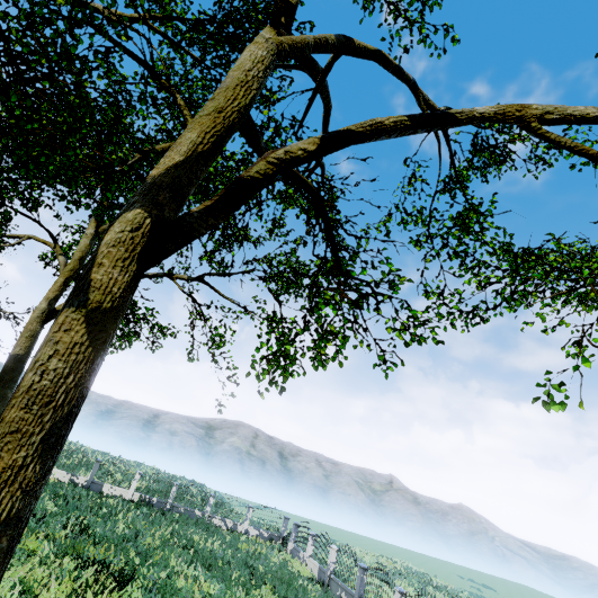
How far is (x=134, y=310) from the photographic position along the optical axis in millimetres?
27684

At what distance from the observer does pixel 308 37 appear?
26.3 feet

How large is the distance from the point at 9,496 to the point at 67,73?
12498 millimetres

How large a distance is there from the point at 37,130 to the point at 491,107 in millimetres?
13913

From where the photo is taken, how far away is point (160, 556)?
56.3ft

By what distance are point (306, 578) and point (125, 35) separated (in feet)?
89.1

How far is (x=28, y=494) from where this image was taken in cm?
402

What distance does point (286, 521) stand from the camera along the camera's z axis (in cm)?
2969

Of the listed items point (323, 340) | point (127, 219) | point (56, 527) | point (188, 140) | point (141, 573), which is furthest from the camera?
point (56, 527)

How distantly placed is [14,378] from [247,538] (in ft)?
64.2

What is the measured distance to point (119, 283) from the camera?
4.77m

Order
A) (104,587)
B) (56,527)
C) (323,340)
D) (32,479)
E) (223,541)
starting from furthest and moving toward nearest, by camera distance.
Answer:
1. (223,541)
2. (56,527)
3. (104,587)
4. (323,340)
5. (32,479)

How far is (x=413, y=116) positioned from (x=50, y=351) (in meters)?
6.41

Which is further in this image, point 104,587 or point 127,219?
point 104,587

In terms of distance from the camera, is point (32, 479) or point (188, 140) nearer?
point (32, 479)

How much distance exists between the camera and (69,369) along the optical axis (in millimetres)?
4327

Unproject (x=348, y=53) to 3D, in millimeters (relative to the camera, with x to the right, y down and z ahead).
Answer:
(1300, -6589, 9568)

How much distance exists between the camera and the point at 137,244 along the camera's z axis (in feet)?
16.3

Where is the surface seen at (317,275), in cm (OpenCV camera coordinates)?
(42, -60, 885)

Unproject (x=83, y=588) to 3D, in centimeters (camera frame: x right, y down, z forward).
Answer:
(-696, 931, 1151)

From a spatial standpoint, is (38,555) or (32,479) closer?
(32,479)

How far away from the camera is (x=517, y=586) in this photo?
220ft

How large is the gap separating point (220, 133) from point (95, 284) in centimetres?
314
